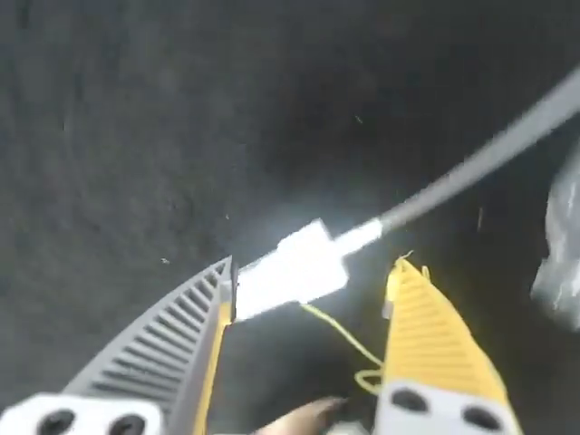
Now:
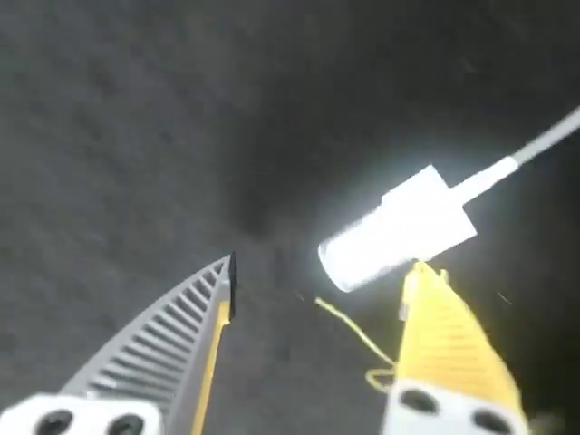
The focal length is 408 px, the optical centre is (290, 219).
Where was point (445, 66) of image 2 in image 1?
[344, 117]
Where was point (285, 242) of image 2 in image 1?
[166, 215]
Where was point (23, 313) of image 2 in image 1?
out of view
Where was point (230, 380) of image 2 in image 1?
[75, 322]
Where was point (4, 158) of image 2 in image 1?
out of view
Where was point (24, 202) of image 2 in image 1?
out of view
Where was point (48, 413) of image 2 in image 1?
on the gripper
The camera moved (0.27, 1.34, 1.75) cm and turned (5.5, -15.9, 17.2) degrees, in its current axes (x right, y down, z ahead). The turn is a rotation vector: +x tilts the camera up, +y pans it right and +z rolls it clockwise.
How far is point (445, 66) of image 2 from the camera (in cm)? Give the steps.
Same point in image 1: (344, 117)
Lens distortion: small
Corrected for the turn = (344, 117) rotated by (-5.5, 15.9, -17.2) degrees = (433, 123)
Shift in y = 123 - 66 = 57 px
Pixels from centre = 123 - 219 = -96 px
Depth = (focal length * move down - pixels from centre * move ahead) / shift = (408 * 1.34 - (-96) * 1.75) / 57 = (546.72 - (-168)) / 57 = 714.72 / 57 = 12.5 cm
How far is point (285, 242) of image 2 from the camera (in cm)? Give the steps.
Same point in image 1: (166, 215)
Lens distortion: small
Corrected for the turn = (166, 215) rotated by (-5.5, 15.9, -17.2) degrees = (291, 272)
Shift in y = 272 - 242 = 30 px
Pixels from centre = 272 - 219 = 53 px
Depth = (focal length * move down - pixels from centre * move ahead) / shift = (408 * 1.34 - 53 * 1.75) / 30 = (546.72 - 92.75) / 30 = 453.97 / 30 = 15.1 cm
